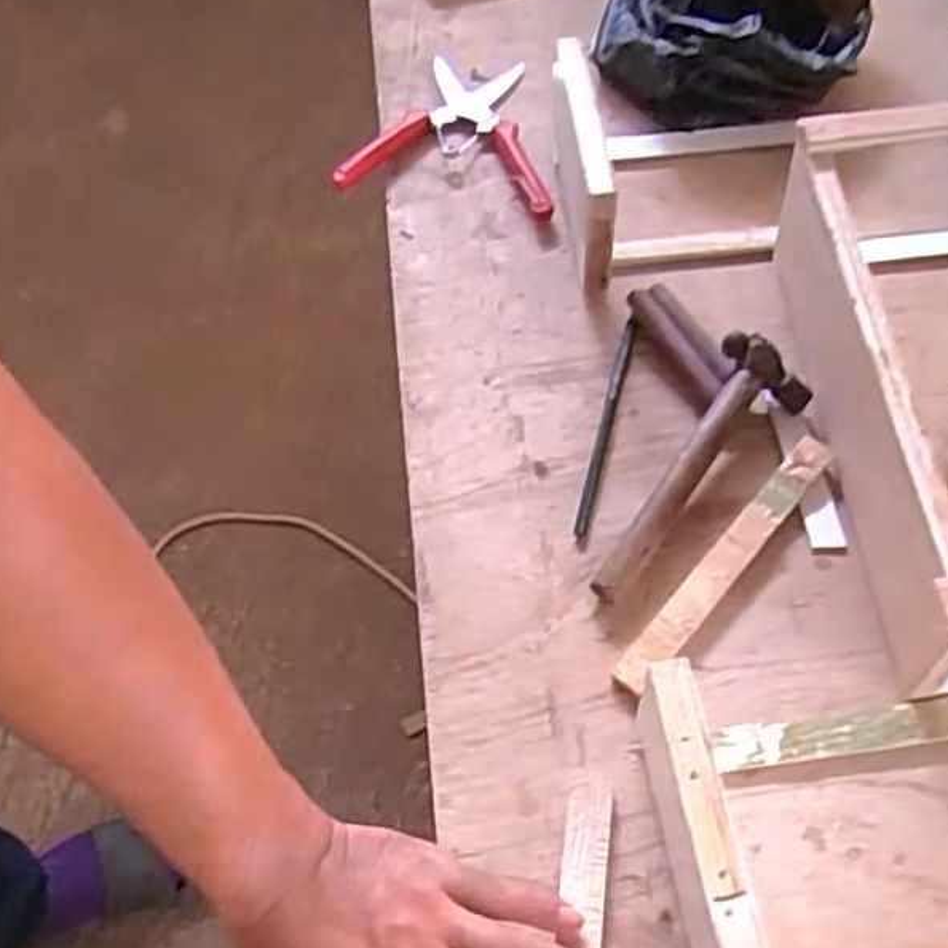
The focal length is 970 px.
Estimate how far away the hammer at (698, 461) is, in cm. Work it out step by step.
Opposite edges: (797, 376), (590, 587)
True size across the line of sight ~ 17.0 cm
Apparent size = sqrt((797 - 590)**2 + (587 - 376)**2) = 296 px
Distance = focal length * true size / apparent size = 970 * 17.0 / 296 = 55.7 cm
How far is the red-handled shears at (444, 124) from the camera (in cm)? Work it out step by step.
Opposite edges: (331, 180), (542, 180)
True size across the line of sight ~ 15.6 cm
Apparent size = 542 - 331 = 211 px
Distance = focal length * true size / apparent size = 970 * 15.6 / 211 = 71.7 cm
